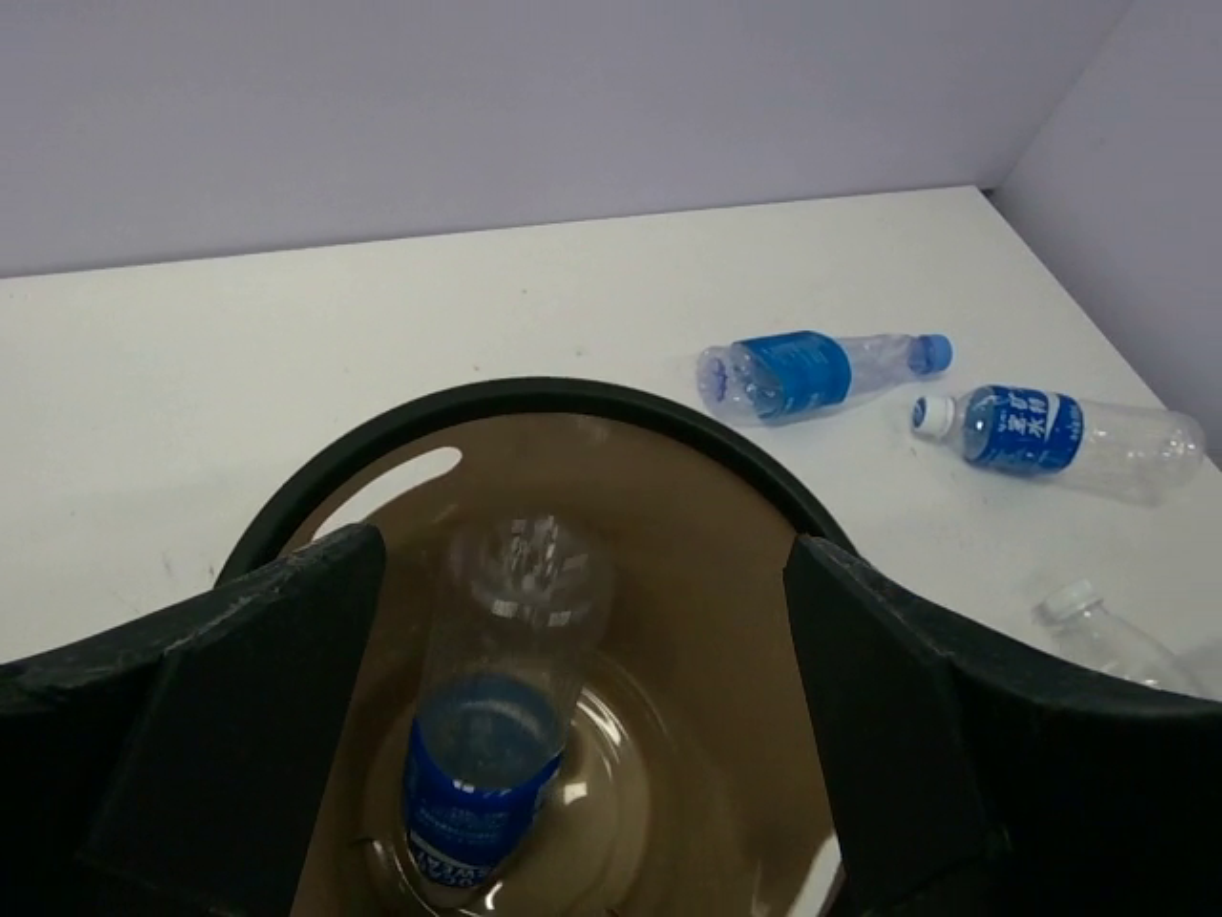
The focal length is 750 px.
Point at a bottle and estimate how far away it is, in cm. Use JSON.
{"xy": [757, 381], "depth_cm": 56.1}
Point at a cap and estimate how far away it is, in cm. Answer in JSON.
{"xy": [1079, 593], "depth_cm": 54.9}
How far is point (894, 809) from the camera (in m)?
0.09
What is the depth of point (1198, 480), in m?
0.65
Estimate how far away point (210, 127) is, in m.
0.49
